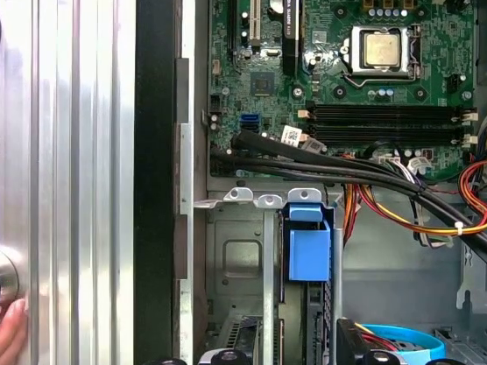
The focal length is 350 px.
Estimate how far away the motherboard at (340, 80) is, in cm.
32.5
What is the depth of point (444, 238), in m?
0.297
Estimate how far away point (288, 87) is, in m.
0.317
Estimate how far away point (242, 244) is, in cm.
33.2
